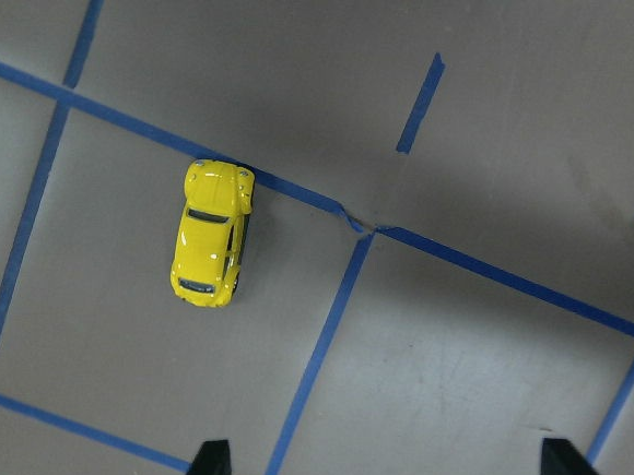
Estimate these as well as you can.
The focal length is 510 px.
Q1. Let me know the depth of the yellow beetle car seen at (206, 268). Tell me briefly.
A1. Close to 0.35m.

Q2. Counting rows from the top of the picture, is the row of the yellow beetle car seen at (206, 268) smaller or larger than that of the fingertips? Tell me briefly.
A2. The row number is smaller for the yellow beetle car seen at (206, 268).

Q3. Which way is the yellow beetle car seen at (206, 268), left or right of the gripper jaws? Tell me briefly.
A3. I'd say left.

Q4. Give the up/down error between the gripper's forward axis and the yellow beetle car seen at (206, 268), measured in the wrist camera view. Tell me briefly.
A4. 0.03m up in the wrist view.

